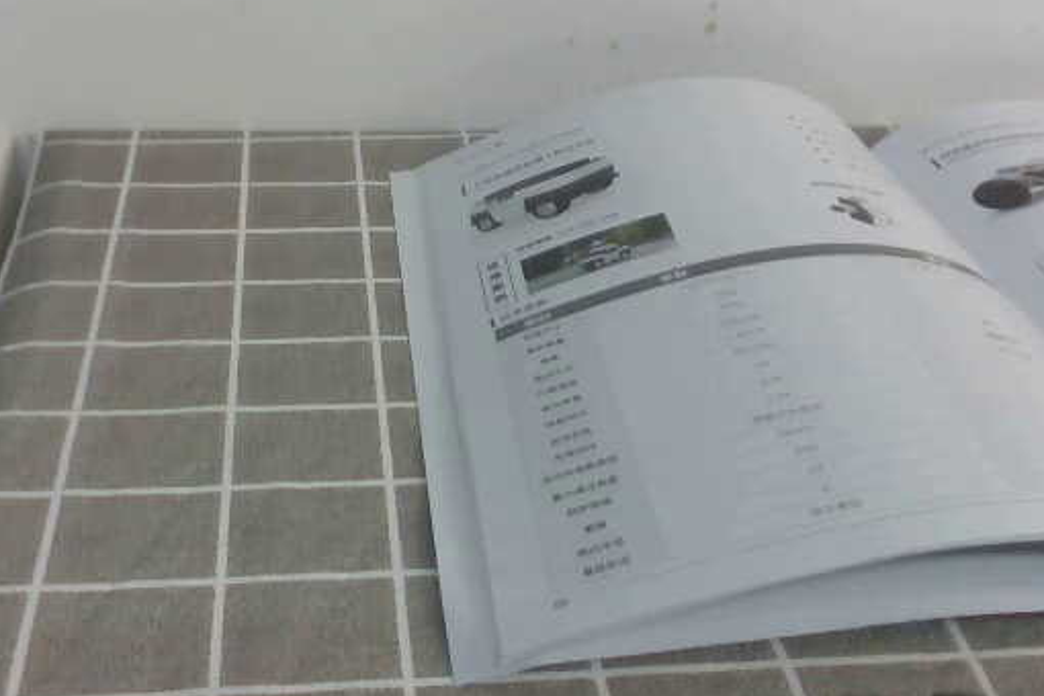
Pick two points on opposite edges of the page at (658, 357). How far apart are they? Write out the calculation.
Real span ≈ 18.3 cm
Endpoints: (454, 403), (990, 284)
Span in the image = √((990 − 454)² + (403 − 284)²) = 549 px
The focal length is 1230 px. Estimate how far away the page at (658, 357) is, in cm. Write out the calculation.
Distance = focal length × real span / span in the image = 1230 × 18.3 / 549 = 41.0 cm
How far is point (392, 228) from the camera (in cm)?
50.3
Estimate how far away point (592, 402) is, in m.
0.390
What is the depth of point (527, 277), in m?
0.452
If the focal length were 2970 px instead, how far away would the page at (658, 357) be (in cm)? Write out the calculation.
Distance = focal length × real span / span in the image = 2970 × 18.3 / 549 = 99.0 cm
